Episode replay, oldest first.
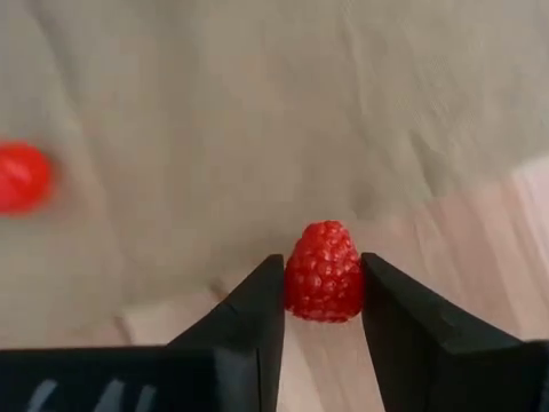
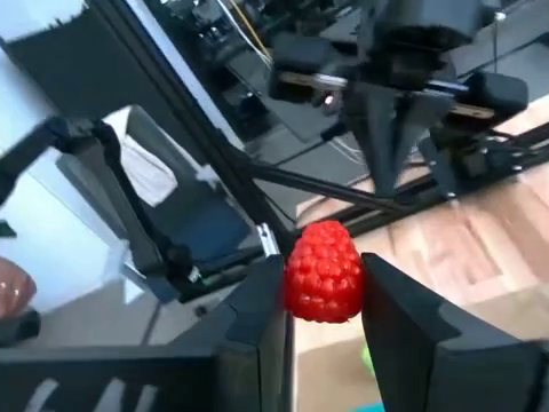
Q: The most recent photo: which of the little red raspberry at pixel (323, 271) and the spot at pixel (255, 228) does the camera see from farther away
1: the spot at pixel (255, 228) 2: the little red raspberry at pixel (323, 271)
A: 1: the spot at pixel (255, 228)
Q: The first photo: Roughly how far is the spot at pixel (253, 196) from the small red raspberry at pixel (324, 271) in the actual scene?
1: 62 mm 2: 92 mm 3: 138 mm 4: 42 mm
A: 4: 42 mm
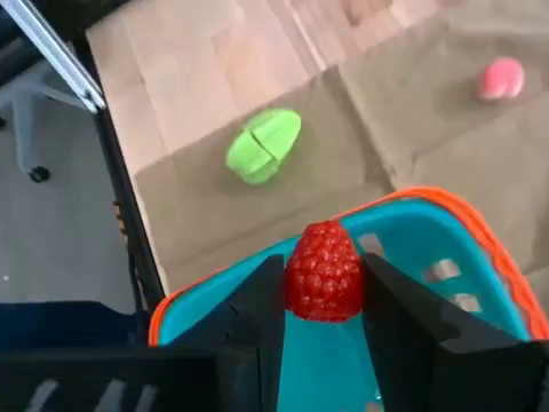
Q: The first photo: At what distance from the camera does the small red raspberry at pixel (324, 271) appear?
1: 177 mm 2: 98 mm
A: 2: 98 mm
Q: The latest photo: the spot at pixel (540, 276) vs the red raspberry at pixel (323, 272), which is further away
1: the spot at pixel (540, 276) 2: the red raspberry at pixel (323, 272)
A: 1: the spot at pixel (540, 276)
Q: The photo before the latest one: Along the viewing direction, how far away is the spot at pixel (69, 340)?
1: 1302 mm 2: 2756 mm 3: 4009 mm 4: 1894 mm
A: 2: 2756 mm
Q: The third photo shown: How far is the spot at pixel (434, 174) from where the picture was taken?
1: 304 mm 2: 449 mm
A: 1: 304 mm
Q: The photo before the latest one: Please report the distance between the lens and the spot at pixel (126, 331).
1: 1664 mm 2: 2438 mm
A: 2: 2438 mm
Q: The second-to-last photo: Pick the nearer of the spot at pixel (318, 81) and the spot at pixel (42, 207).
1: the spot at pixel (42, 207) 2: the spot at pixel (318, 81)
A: 2: the spot at pixel (318, 81)
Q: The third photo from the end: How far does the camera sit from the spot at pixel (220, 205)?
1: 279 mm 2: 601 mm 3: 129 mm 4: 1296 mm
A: 3: 129 mm
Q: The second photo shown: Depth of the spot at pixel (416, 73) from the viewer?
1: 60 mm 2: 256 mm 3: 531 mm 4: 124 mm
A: 2: 256 mm
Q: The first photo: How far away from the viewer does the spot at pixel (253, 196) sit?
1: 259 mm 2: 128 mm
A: 2: 128 mm
